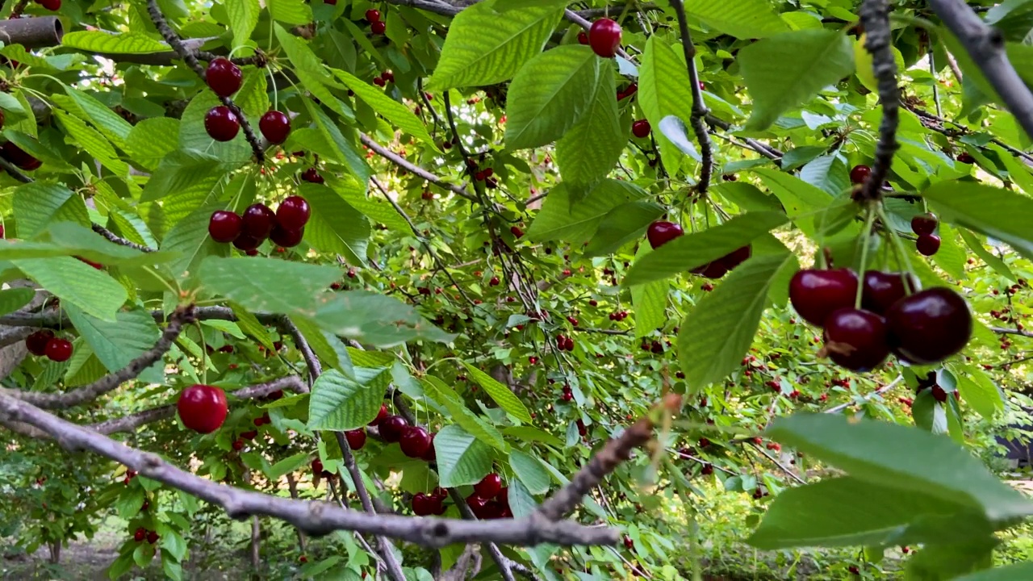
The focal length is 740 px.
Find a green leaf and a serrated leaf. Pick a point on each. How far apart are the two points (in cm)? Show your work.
Green leaf: pixel (703, 247), depth ≈ 27.2 cm
Serrated leaf: pixel (725, 320), depth ≈ 27.4 cm
Offset in the image plane ≈ 2.9 cm
Depth offset = 27.4 - 27.2 = 0.2 cm
Total distance = √(offset in the image plane² + depth offset²) = √(2.9² + 0.2²) = 2.9 cm
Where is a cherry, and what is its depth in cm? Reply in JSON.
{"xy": [929, 326], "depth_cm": 21.3}
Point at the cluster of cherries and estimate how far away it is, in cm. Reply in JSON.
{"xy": [880, 317], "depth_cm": 22.9}
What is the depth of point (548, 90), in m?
0.374
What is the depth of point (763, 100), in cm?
28.0
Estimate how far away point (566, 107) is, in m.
0.379
